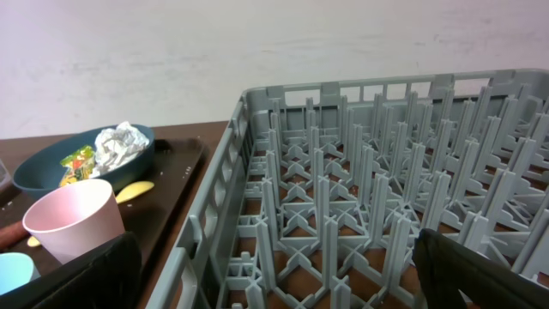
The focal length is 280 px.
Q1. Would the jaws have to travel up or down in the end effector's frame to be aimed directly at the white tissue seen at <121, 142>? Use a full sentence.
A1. To aim directly at the white tissue seen at <121, 142>, the end effector must shift, in its own frame, down.

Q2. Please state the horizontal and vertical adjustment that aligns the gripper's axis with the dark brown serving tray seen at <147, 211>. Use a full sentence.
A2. In gripper coordinates, pointing the fingers straight at the dark brown serving tray seen at <147, 211> calls for a shift of 170 millimetres to the left and 158 millimetres down.

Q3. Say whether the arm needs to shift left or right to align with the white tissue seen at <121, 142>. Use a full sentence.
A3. Relative to the end effector, the white tissue seen at <121, 142> falls on the left.

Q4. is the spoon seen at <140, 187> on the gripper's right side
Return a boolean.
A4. False

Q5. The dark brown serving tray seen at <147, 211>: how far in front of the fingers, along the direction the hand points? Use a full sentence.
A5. The along-axis distance from the fingertips to the dark brown serving tray seen at <147, 211> works out to 237 millimetres.

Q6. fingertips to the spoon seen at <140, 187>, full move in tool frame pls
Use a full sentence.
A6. The fingertips will meet the spoon seen at <140, 187> after a gripper-frame move of 198 millimetres to the left, 147 millimetres down and 282 millimetres forward.

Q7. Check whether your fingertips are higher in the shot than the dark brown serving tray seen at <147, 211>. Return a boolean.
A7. False.

